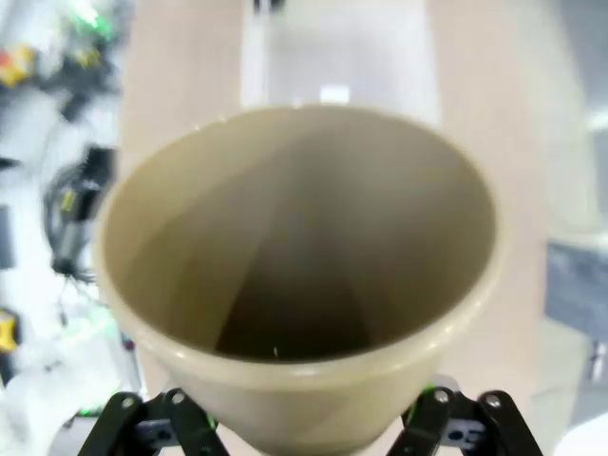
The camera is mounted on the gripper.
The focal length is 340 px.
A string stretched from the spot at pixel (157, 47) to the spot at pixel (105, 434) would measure 50.0cm.
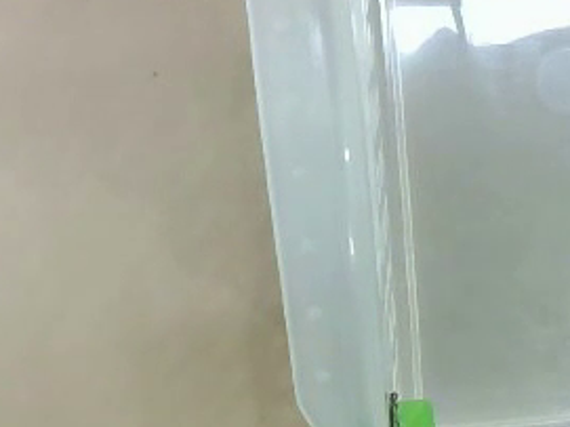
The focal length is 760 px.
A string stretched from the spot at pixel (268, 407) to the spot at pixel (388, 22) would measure 10.6cm.
